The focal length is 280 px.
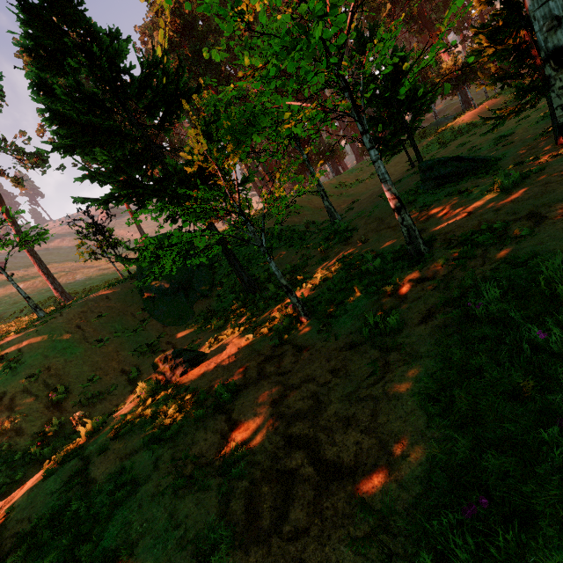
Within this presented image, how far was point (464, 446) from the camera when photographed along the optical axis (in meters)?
2.79

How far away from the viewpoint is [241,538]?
3.21 m

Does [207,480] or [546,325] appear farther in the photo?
[207,480]

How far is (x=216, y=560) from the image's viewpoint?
10.2 feet

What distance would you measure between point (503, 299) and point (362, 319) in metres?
2.52

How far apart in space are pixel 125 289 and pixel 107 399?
6969 millimetres

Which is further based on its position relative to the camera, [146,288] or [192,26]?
[192,26]

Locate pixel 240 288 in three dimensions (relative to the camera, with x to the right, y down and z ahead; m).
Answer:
(-2.20, 0.40, 15.14)

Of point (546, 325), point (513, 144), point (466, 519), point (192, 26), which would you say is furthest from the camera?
point (192, 26)

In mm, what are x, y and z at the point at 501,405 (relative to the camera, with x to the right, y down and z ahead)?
(2290, 1285, 2926)

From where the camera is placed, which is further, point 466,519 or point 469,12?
point 469,12

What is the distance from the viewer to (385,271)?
7223 millimetres

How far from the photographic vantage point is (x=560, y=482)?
2.15 m

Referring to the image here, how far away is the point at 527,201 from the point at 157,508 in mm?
9270

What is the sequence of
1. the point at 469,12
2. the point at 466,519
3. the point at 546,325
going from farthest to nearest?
the point at 469,12 → the point at 546,325 → the point at 466,519

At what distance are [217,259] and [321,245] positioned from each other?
7263 millimetres

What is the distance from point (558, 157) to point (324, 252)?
8.13m

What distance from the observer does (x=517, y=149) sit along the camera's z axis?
11531 millimetres

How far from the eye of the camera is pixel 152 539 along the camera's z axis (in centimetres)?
369

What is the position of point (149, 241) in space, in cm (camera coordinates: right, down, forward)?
(-244, -74, 519)

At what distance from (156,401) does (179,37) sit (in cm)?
3517

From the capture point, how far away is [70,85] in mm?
9359

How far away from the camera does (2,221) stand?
1564 cm
